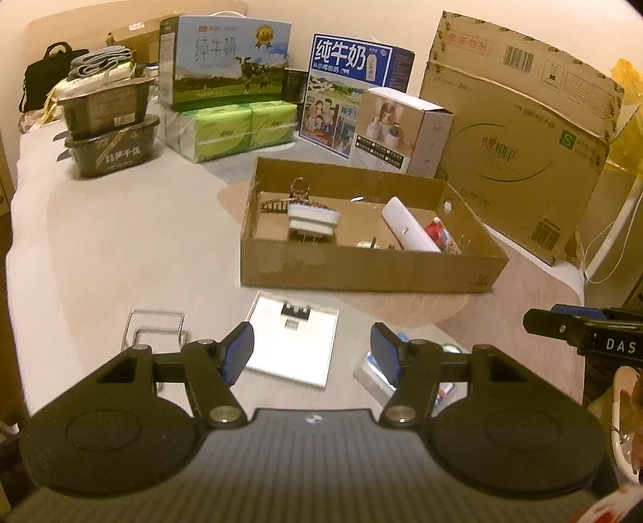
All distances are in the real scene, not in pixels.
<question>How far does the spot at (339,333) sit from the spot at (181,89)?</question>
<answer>0.518m</answer>
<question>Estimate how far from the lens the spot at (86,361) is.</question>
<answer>0.207m</answer>
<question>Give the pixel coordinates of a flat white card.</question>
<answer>(295,344)</answer>
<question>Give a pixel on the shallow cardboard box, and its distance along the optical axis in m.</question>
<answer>(361,270), 0.315m</answer>
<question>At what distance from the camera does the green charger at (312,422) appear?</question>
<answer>I don't see the green charger anywhere in the frame.</answer>
